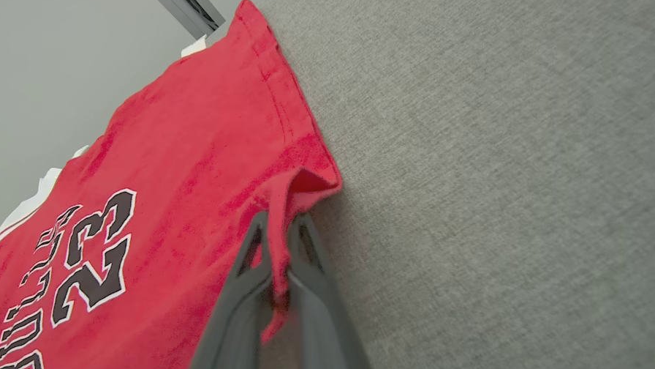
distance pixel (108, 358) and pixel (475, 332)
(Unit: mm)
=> 162
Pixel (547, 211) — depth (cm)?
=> 12.1
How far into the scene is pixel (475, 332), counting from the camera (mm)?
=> 113
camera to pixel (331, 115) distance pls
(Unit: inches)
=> 7.3
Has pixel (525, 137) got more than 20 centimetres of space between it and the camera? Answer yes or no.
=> No.
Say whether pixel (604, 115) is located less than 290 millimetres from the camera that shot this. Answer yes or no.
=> Yes.
